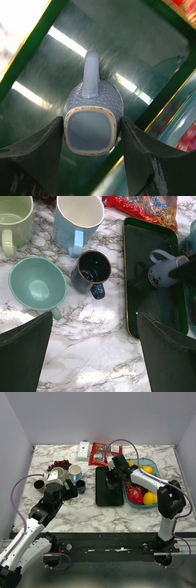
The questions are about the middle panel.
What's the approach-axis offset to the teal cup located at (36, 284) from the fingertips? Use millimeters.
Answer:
140
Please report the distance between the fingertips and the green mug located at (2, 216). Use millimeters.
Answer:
299
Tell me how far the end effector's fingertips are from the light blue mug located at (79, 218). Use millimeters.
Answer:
201
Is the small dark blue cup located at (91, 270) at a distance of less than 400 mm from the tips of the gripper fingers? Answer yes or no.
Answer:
yes
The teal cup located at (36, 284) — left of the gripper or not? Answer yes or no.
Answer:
yes
